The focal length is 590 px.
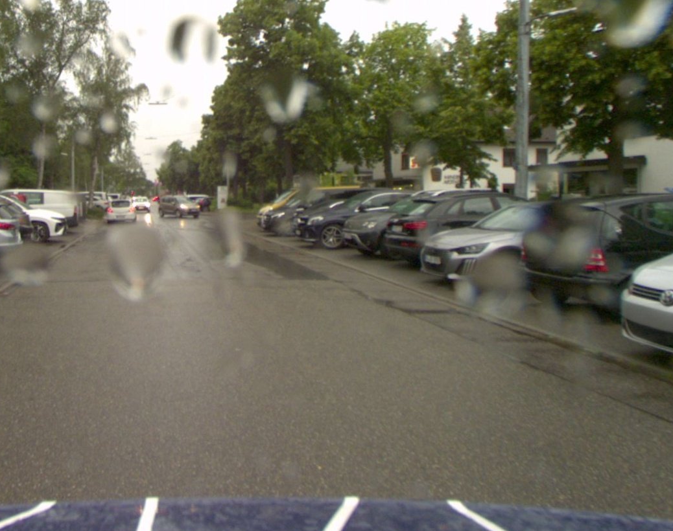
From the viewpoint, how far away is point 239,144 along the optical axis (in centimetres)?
5306

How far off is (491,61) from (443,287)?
12996mm

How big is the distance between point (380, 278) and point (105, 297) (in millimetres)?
5995

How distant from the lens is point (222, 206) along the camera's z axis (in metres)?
52.0

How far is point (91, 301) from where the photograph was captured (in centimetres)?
876

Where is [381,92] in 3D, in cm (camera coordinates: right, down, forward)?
(217, -987, 3515)

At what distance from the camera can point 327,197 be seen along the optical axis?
950 inches

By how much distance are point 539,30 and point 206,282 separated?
1292 centimetres

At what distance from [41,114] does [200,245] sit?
19.6 meters

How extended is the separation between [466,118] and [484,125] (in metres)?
1.28

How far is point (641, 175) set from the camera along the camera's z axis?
34323 millimetres

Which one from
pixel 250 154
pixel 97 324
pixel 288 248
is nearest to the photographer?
pixel 97 324

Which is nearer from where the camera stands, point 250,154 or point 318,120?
point 318,120

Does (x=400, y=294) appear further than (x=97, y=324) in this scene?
Yes

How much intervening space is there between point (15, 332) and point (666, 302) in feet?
22.2

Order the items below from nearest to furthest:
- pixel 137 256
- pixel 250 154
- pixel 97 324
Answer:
pixel 97 324, pixel 137 256, pixel 250 154

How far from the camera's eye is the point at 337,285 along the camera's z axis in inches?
467

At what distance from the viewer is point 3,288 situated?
31.3ft

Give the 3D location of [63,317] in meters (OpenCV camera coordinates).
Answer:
(-3.77, 0.78, 7.63)

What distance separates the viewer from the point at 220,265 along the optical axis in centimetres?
1390

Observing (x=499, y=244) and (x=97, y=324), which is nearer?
(x=97, y=324)

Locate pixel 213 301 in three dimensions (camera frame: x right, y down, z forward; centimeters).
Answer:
(-197, 59, 928)

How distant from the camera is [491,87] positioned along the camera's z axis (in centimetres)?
2190
